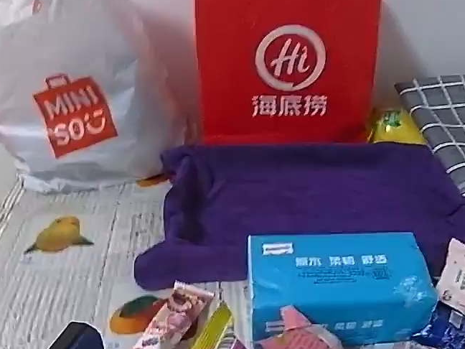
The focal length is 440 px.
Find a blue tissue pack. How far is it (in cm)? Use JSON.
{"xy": [366, 286], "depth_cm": 34.6}
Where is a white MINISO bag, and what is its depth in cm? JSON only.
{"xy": [67, 76], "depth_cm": 44.1}
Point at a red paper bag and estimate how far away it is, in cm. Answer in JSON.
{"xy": [286, 31], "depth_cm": 49.7}
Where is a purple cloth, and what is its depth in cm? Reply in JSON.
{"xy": [230, 192], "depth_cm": 54.4}
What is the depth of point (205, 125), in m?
0.560
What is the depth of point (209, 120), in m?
0.556
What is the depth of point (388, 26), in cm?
64.4
